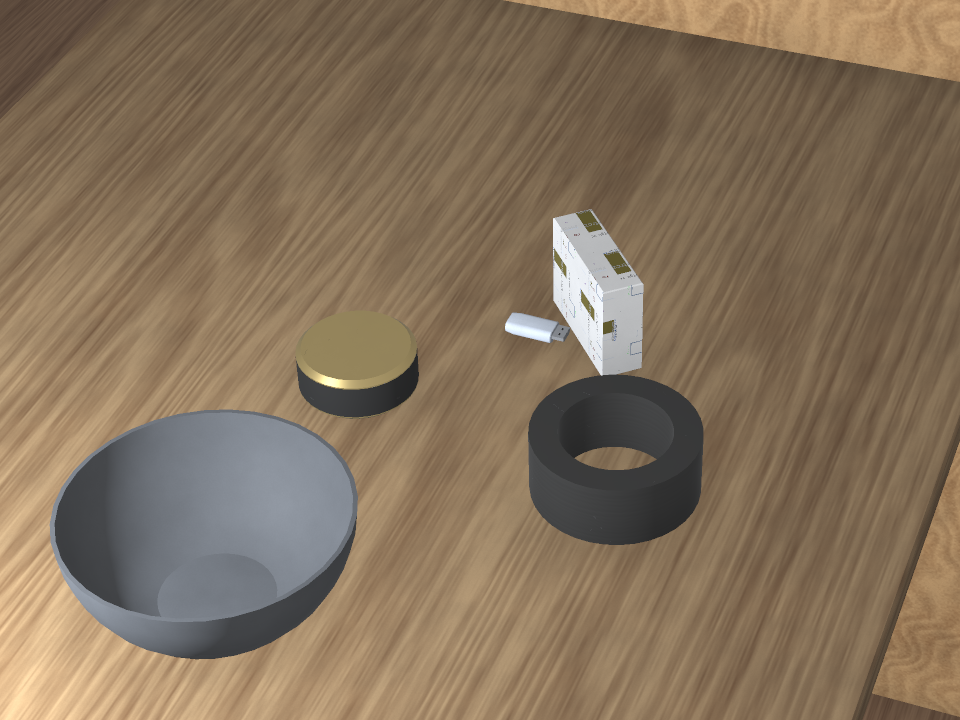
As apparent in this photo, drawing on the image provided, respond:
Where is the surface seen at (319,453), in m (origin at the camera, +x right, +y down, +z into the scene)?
(-0.102, 0.059, 1.387)

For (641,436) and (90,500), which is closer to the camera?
(90,500)

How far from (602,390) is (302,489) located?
8.36 inches

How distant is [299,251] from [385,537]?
1.061 ft

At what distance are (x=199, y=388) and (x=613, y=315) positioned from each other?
29.7cm

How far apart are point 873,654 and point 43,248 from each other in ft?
2.37

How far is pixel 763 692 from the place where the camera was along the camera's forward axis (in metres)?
1.31

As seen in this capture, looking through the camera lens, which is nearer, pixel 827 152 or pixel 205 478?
pixel 205 478

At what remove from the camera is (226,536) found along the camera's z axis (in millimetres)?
1420

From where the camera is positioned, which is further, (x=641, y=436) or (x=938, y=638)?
(x=938, y=638)

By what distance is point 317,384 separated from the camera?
150.3 cm

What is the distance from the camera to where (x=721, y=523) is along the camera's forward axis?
1426mm

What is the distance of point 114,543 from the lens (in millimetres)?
1391

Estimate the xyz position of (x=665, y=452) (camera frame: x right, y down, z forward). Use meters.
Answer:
(0.119, 0.060, 1.409)

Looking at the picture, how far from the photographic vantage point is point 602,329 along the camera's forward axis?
1515 mm

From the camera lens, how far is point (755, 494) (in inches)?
56.94

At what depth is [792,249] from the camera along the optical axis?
165.2 cm

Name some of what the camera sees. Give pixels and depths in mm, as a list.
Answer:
- box (597, 293): 1506 mm
- plug (536, 328): 1573 mm
